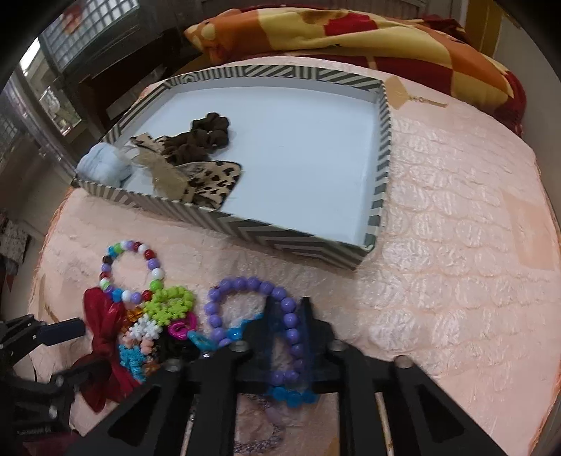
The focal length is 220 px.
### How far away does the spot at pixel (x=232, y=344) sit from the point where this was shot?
8.0cm

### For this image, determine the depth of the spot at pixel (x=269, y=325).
9.7cm

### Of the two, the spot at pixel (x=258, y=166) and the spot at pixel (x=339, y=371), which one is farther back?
the spot at pixel (x=258, y=166)

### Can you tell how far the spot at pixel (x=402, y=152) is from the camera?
17.5cm

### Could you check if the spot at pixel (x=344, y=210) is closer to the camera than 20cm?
yes

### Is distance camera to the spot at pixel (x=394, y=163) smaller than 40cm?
yes

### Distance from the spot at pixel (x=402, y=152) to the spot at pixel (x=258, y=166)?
14.1cm

